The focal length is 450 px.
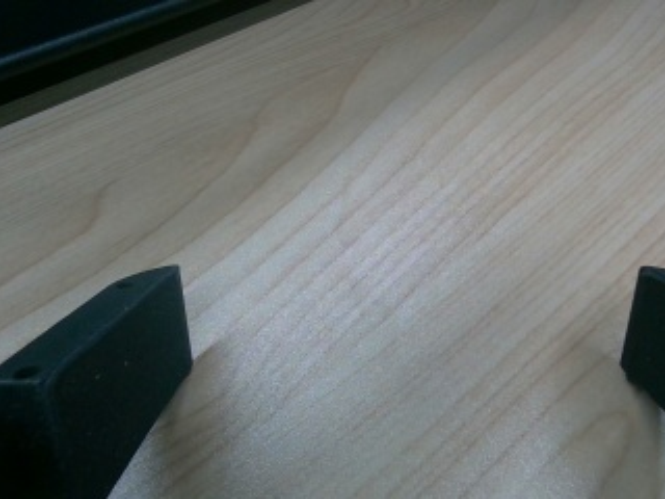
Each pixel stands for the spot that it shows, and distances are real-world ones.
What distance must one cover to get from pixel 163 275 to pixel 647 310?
0.268 feet

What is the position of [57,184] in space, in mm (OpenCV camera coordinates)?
(-73, -18, 126)

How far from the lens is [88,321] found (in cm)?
6.4

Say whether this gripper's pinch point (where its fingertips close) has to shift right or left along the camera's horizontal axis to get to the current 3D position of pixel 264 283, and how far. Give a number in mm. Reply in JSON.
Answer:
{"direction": "left", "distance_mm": 33}

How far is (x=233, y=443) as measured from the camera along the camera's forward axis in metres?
0.083

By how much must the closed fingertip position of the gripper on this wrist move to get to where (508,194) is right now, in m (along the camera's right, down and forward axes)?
(0.028, -0.022, 0.002)

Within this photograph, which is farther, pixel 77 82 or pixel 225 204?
pixel 77 82

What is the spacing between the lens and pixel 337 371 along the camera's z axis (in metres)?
0.090

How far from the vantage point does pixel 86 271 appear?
10.8cm

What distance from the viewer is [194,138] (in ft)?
0.440

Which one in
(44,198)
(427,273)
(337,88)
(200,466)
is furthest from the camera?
(337,88)

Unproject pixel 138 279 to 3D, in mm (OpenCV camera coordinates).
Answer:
(-32, 5, 77)

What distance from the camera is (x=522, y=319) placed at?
3.69 inches

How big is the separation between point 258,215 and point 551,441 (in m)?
0.081

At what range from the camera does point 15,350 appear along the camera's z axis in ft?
0.316

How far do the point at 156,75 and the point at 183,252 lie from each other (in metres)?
0.077

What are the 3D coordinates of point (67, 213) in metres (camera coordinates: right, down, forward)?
(-0.067, -0.009, 0.119)

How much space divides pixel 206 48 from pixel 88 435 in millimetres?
142

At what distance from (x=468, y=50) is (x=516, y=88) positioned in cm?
2.6

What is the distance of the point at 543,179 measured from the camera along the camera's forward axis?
117 mm

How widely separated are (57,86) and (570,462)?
177mm

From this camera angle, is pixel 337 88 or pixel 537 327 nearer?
pixel 537 327

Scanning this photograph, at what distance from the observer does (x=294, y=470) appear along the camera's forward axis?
0.079 m

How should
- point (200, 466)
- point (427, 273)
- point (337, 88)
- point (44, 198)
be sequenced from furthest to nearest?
point (337, 88) > point (44, 198) > point (427, 273) > point (200, 466)

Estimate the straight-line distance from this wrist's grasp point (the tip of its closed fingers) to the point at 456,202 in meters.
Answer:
0.024

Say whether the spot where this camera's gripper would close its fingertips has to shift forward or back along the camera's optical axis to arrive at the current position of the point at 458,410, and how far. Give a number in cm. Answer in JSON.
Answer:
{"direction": "back", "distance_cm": 2.9}
